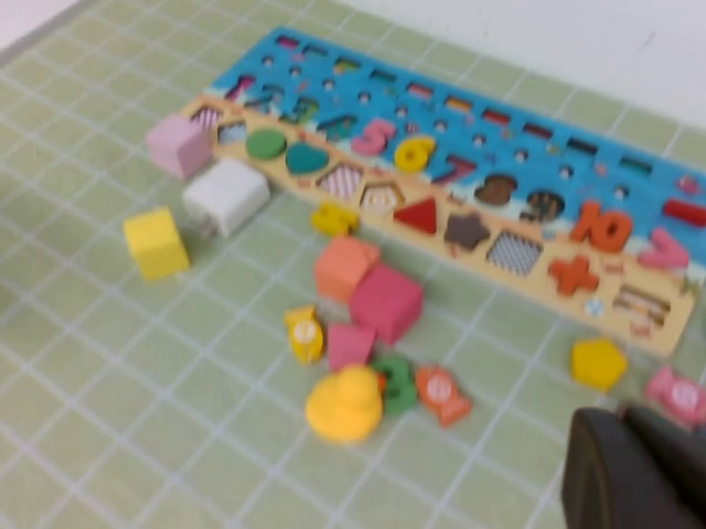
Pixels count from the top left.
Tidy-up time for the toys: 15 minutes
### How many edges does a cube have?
Twelve edges

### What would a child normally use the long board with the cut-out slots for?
It's for learning numbers and shapes by fitting pieces into the matching slots.

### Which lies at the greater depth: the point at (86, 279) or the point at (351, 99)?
the point at (351, 99)

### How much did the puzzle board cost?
Can't tell from a photo

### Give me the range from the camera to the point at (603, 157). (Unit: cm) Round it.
53 cm

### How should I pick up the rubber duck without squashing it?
Grip its body gently

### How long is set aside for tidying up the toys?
15 minutes are set aside for tidying up the toys.

